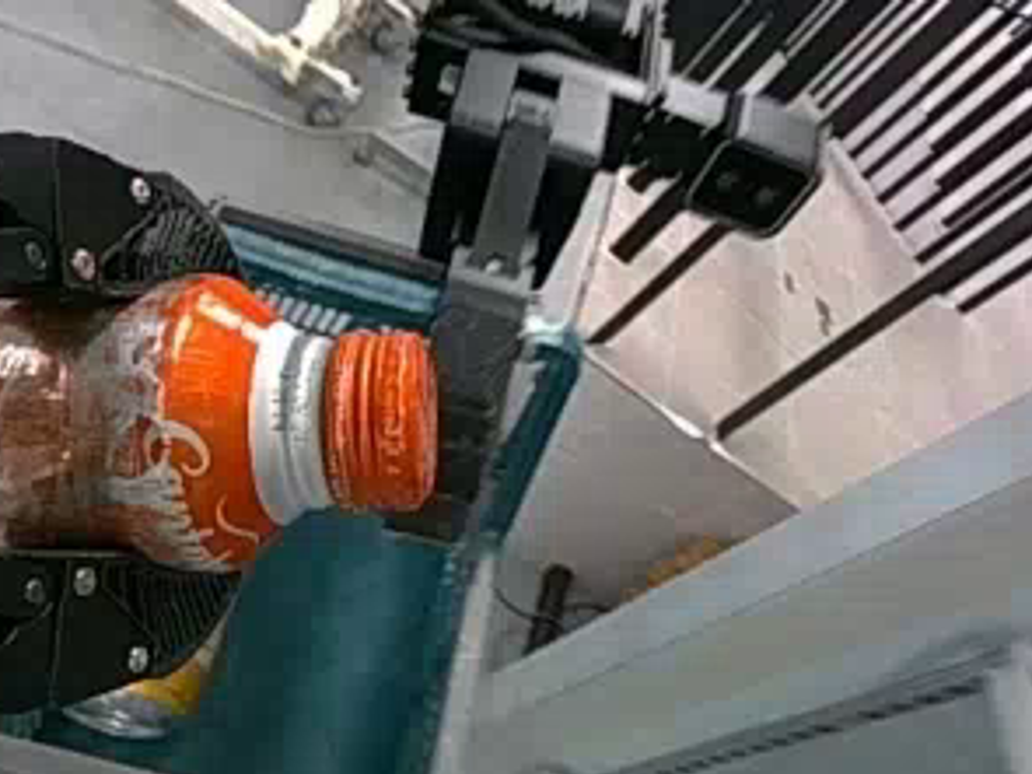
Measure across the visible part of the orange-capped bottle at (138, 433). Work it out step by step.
Physical size ≈ 4.4 cm
Edge pixels: (138, 295), (138, 551)
Apparent size = 551 - 295 = 256 px
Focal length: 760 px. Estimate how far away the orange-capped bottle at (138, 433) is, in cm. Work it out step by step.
Distance from the camera = focal length * physical size / apparent size = 760 * 4.4 / 256 = 13.1 cm
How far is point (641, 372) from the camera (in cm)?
129.2
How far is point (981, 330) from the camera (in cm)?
258.1
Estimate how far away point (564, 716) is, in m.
0.450
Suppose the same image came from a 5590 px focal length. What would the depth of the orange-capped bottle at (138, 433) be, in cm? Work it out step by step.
Distance from the camera = focal length * physical size / apparent size = 5590 * 4.4 / 256 = 96.1 cm
